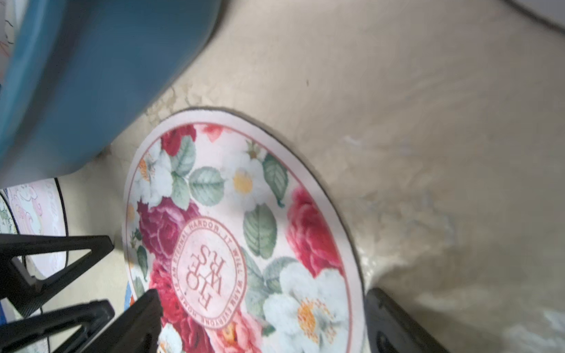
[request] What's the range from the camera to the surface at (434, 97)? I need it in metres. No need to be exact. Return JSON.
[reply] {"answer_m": 0.08}
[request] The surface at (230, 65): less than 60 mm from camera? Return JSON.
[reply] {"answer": false}
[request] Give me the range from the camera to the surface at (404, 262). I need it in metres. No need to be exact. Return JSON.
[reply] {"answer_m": 0.09}
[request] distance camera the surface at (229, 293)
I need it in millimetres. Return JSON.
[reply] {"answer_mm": 139}
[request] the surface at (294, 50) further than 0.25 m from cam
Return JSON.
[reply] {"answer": false}
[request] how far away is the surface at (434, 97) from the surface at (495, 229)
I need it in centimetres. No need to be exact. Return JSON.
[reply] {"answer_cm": 4}
